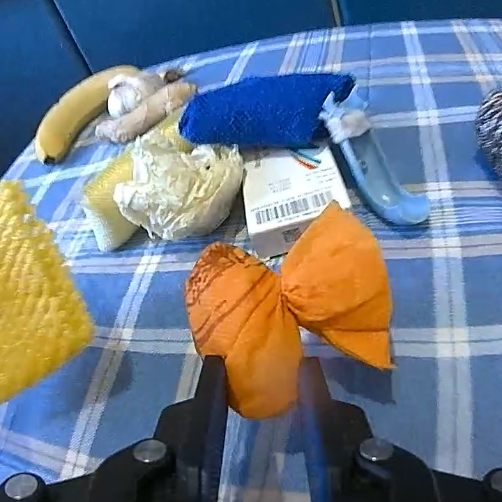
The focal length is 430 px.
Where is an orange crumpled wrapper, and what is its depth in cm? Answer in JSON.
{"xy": [287, 300], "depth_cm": 12.5}
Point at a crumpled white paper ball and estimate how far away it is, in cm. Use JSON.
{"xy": [176, 192], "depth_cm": 19.7}
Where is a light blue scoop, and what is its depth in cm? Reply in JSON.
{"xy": [381, 188], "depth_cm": 19.8}
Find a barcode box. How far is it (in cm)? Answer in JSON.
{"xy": [294, 206], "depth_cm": 19.9}
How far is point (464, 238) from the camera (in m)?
0.181
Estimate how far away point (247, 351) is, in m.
0.116
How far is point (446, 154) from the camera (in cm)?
21.9
